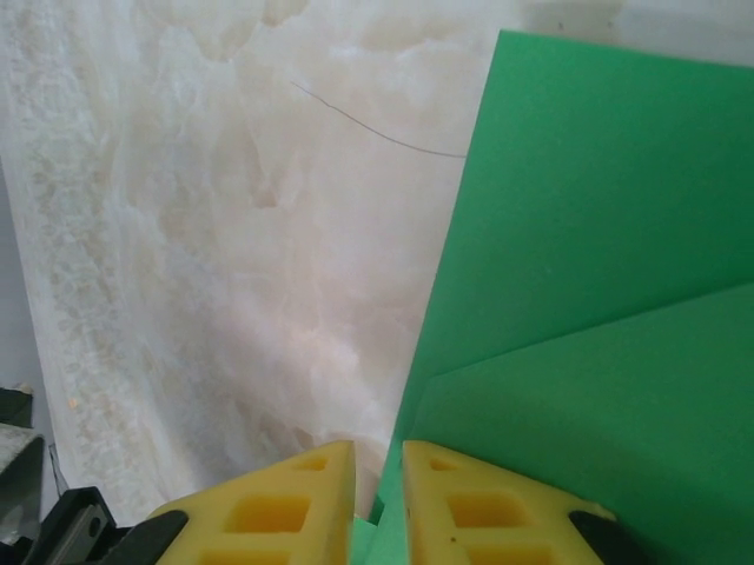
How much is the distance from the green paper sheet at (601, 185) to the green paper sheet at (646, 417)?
1.2 in
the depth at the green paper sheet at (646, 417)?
2.4 in
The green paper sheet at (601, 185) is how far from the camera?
2.4 in
